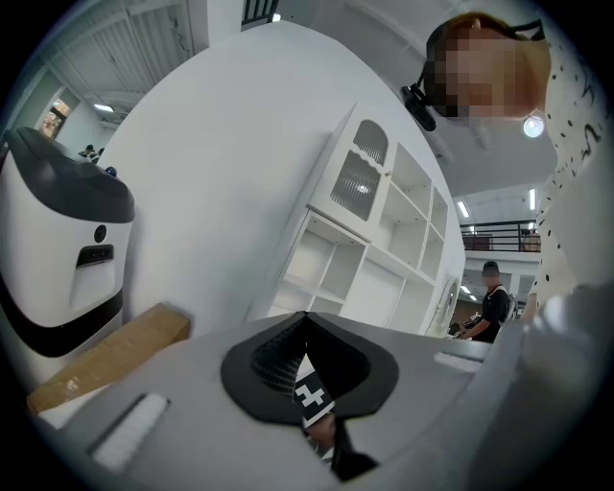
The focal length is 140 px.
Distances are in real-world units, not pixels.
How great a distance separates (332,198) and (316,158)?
0.400m

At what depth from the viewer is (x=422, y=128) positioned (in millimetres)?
2869

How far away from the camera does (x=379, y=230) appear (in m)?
0.862

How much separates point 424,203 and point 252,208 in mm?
995

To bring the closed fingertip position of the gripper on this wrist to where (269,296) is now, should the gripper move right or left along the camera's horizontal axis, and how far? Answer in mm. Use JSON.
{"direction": "left", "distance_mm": 122}

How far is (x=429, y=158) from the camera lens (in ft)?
3.865

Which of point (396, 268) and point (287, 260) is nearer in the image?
point (287, 260)

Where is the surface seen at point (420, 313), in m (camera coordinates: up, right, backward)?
(-0.469, 0.748, -0.745)

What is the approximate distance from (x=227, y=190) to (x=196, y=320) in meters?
0.642

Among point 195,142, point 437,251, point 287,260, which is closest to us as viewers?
point 287,260

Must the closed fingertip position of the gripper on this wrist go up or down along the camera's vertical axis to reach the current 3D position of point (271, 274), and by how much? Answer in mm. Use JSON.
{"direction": "down", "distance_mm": 58}

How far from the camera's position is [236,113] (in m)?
0.594

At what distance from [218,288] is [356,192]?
2.340 feet

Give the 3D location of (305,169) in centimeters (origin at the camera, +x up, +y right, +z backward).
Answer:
(37.8, -0.4, -70.8)

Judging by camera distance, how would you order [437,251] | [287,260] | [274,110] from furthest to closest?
[437,251] → [274,110] → [287,260]

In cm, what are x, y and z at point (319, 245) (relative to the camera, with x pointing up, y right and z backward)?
(-1.7, 6.9, -72.5)

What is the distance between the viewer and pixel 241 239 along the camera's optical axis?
62.0cm

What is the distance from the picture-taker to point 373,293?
86.6cm

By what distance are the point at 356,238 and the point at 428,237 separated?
0.736m

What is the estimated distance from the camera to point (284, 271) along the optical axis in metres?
0.436

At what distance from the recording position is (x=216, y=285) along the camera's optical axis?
0.584 metres

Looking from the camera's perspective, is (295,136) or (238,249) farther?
(295,136)

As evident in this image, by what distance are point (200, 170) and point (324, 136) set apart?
70.1 centimetres

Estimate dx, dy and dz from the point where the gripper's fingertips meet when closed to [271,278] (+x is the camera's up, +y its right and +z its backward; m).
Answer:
(-0.062, -0.115, -0.327)

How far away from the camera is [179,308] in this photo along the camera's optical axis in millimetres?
523

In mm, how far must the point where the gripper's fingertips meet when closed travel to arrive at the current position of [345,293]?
464

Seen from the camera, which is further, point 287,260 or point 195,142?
point 195,142
